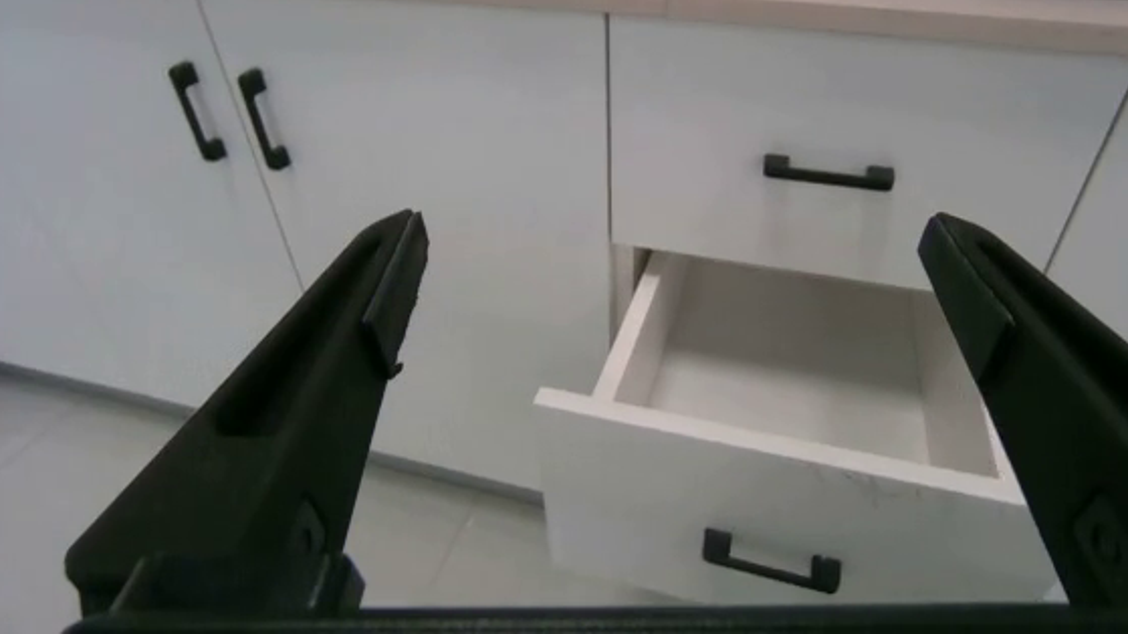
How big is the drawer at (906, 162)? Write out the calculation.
Actual size ≈ 36.9 cm
Opposite edges: (612, 138), (1085, 178)
Apparent size = √((1085 − 612)² + (178 − 138)²) = 475 px
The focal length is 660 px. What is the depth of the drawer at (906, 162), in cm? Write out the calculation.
Depth = focal length × actual size ÷ apparent size = 660 × 36.9 ÷ 475 = 51.3 cm
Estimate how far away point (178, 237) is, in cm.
78.8
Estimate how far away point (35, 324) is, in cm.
98.9
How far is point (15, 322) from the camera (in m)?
1.001
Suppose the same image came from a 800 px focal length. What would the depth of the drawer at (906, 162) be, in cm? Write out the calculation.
Depth = focal length × actual size ÷ apparent size = 800 × 36.9 ÷ 475 = 62.1 cm
